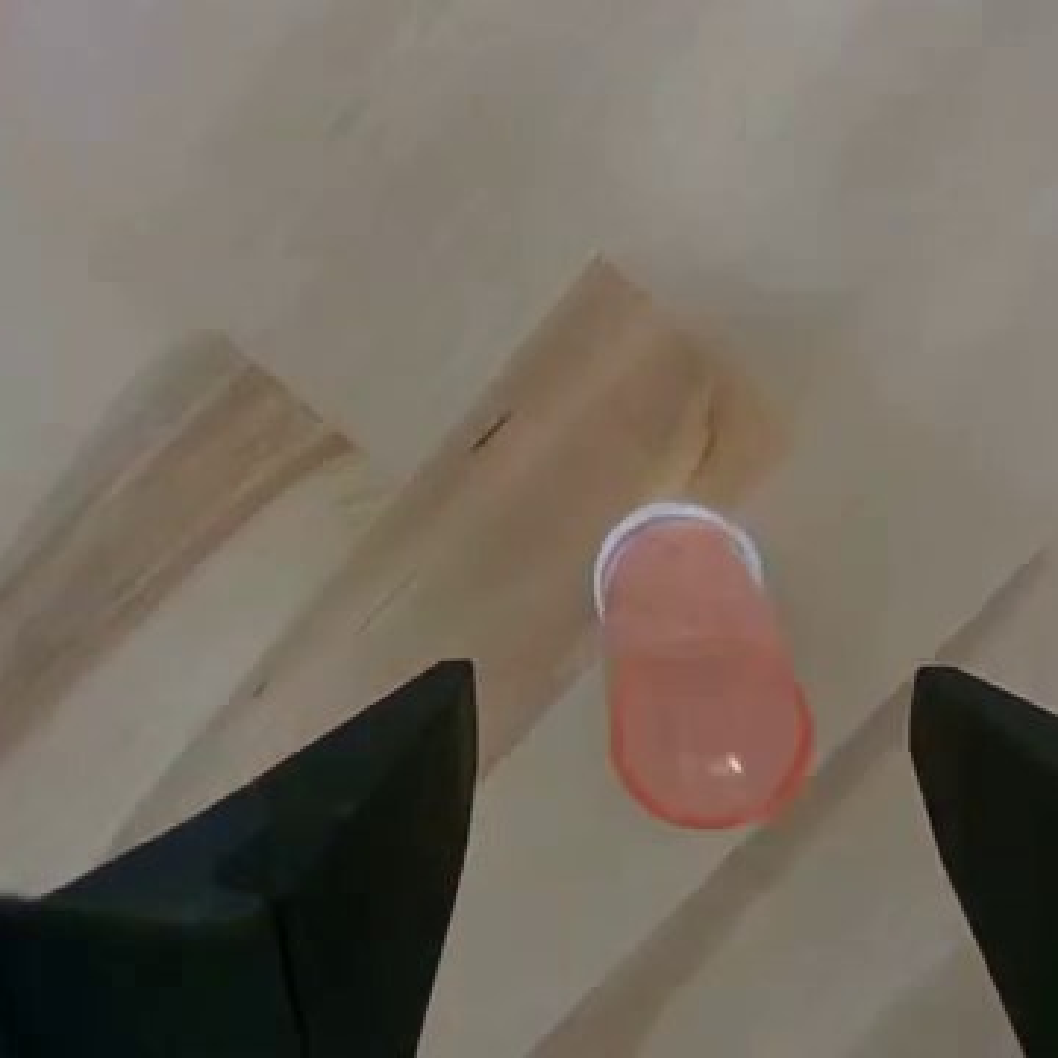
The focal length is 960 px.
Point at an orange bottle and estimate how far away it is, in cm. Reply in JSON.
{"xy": [712, 730], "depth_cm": 10.0}
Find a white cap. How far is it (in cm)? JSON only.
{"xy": [659, 512], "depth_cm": 15.7}
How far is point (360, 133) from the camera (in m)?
0.142
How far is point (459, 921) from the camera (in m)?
0.177
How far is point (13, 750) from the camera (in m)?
0.167
